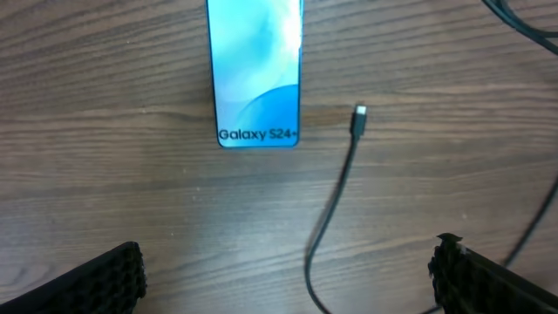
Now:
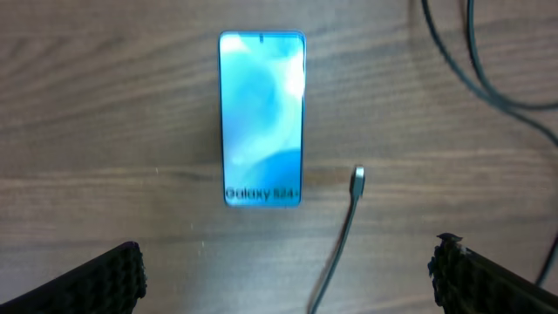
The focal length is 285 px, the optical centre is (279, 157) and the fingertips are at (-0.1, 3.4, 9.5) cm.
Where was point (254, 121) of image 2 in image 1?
[247, 56]
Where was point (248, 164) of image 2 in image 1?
[241, 104]
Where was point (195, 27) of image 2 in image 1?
out of view
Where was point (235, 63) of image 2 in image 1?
out of view
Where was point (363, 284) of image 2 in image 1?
[362, 226]
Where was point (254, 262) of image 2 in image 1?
[251, 205]
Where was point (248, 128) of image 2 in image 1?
[240, 64]
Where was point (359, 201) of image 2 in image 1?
[360, 141]
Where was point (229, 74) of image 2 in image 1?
out of view
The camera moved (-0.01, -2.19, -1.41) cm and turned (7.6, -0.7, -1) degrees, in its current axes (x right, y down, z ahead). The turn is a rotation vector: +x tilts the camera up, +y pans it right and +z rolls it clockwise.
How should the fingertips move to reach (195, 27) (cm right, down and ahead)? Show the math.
Match in image 1: out of view, so can't triangulate
Estimated depth ≈ 24.4 cm
Right of the camera ≈ -7.3 cm
Down from the camera ≈ -11.3 cm
From the fingertips = (right, down, depth) - fingertips = (-7.3, -11.3, 24.4) - (-0.1, 3.4, 9.5) = (-7.2, -14.7, 14.9) cm
Between the fingers? no
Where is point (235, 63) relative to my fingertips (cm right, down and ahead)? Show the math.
Match in image 1: out of view, so can't triangulate
Estimated depth ≈ 24.3 cm
Right of the camera = (x - centre x) * depth / focal length = (235 - 279) * 24.3 / 285 = -3.8 cm
Down from the camera = (y - centre y) * depth / focal length = (63 - 157) * 24.3 / 285 = -8.0 cm
From the fingertips = (right, down, depth) - fingertips = (-3.8, -8.0, 24.3) - (-0.1, 3.4, 9.5) = (-3.7, -11.4, 14.8) cm
Between the fingers? no
